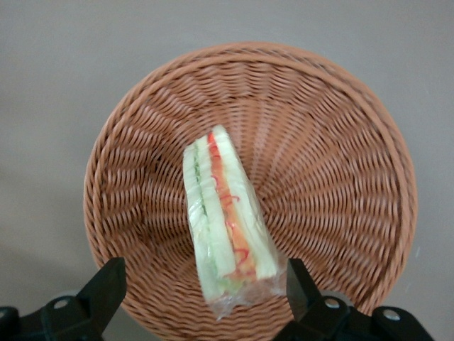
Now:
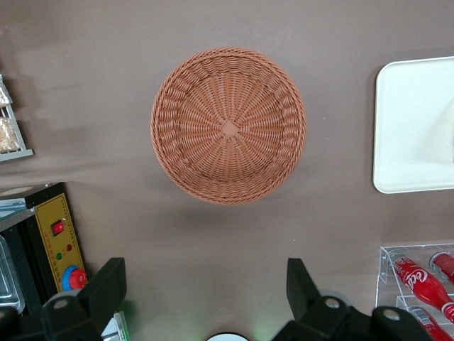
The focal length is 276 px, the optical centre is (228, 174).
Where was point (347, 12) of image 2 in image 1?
out of view
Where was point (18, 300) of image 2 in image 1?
out of view
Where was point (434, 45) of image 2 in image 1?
out of view
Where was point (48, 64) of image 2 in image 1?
out of view
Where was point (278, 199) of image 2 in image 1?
out of view
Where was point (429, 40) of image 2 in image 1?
out of view
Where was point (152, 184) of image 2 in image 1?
[67, 240]
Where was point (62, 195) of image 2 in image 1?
out of view
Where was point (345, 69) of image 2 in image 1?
out of view
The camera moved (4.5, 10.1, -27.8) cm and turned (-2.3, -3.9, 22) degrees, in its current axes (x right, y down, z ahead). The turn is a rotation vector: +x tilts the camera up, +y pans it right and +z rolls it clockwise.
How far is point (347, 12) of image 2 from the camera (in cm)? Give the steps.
Match in image 1: out of view, so can't triangulate
Depth: about 51.8 cm
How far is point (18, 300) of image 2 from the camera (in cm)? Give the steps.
Match in image 1: out of view, so can't triangulate
Depth: about 52.5 cm
